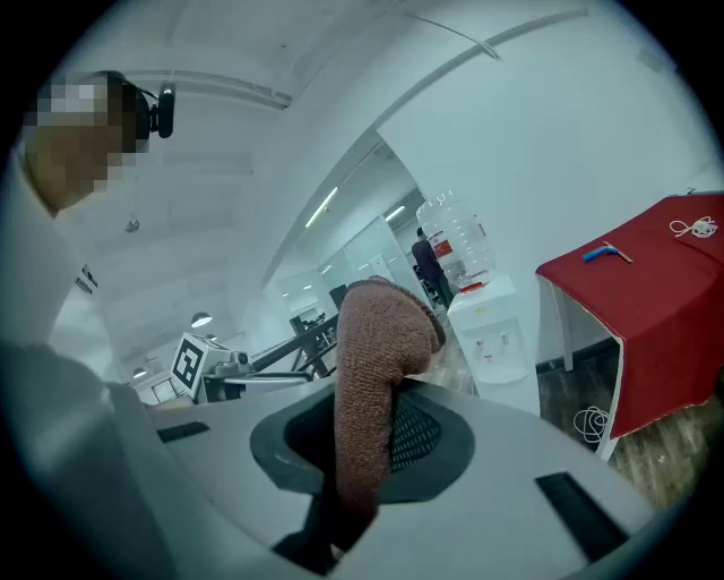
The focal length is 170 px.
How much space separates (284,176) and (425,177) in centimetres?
156.6

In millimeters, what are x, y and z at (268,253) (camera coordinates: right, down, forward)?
(-1416, -555, 2265)

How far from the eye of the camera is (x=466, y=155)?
769mm

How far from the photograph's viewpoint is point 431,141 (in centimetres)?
84.1

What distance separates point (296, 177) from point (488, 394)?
7.608ft

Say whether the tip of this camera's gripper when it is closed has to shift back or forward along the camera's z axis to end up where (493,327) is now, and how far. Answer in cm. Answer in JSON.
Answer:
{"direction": "forward", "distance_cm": 48.8}

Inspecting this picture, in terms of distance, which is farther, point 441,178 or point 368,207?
point 368,207

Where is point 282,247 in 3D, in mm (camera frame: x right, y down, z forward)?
(-1118, -585, 2116)

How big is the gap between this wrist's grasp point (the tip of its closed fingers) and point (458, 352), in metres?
2.014

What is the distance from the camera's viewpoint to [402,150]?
961mm

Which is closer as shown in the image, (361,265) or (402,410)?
(402,410)

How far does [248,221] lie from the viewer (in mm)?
2403

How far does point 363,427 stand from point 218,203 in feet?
11.891

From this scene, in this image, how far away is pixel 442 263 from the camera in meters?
0.733

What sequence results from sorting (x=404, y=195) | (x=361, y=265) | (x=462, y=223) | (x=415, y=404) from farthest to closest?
(x=361, y=265) → (x=404, y=195) → (x=462, y=223) → (x=415, y=404)

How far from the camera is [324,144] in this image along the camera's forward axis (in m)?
1.210

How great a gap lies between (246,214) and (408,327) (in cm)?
335.5

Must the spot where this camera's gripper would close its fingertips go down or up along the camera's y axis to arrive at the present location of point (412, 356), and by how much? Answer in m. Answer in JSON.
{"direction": "up", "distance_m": 0.021}

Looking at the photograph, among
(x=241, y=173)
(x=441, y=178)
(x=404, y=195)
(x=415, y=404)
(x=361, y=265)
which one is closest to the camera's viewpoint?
(x=415, y=404)

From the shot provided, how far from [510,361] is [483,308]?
0.999 feet

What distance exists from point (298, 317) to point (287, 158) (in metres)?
2.284

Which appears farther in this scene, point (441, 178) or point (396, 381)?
point (441, 178)

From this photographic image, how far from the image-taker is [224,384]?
0.513 feet

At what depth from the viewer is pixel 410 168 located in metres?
0.982

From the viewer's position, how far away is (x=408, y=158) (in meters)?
0.959

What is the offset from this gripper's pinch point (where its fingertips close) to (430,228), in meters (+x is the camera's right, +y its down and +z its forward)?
(0.288, -0.328, 0.587)

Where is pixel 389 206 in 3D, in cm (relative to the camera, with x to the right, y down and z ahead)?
(45.3, -160.5, 303.3)
